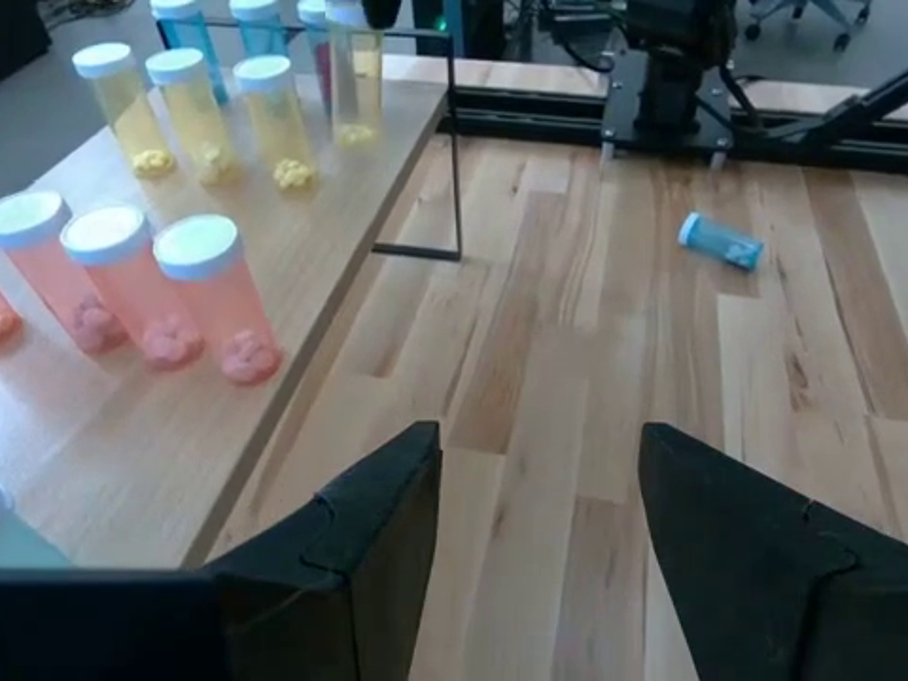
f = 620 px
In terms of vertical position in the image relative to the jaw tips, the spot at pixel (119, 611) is further down.
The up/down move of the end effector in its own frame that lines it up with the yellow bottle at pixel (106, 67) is 8.2 centimeters up.
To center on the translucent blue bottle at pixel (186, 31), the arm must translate left.
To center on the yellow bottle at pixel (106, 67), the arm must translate left.
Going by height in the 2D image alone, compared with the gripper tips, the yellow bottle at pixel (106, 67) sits higher.
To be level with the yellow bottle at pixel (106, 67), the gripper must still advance 22.4 centimeters.
